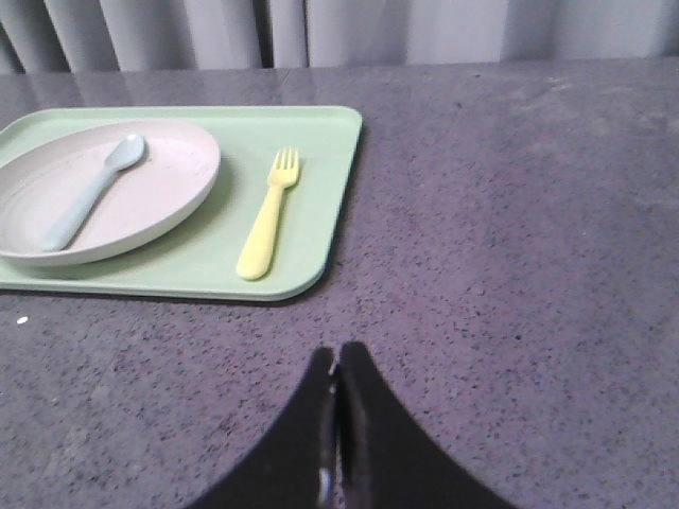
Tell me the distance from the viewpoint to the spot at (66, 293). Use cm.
Depth: 36.4 cm.

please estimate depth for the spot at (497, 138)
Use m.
Roughly 0.478 m from the viewpoint.

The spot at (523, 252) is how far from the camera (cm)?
It's about 35.5 cm away.

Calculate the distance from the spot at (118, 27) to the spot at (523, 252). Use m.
Just about 0.587 m.

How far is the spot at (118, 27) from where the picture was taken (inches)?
Its depth is about 26.5 in.

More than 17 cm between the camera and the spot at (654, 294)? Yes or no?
yes

